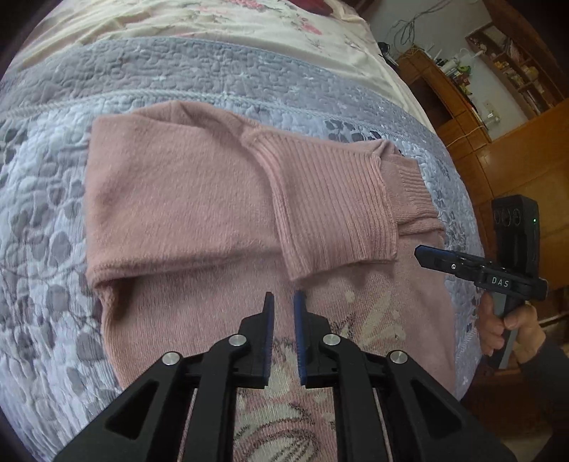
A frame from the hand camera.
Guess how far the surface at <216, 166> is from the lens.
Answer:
It's 17.8 centimetres away.
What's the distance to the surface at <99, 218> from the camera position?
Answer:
Maybe 11.3 centimetres.
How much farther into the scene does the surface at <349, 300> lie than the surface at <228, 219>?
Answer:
About 3.9 centimetres further away.
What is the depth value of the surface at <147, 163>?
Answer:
I'd say 14.5 centimetres.
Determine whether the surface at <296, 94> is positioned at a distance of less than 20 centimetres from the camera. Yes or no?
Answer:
no
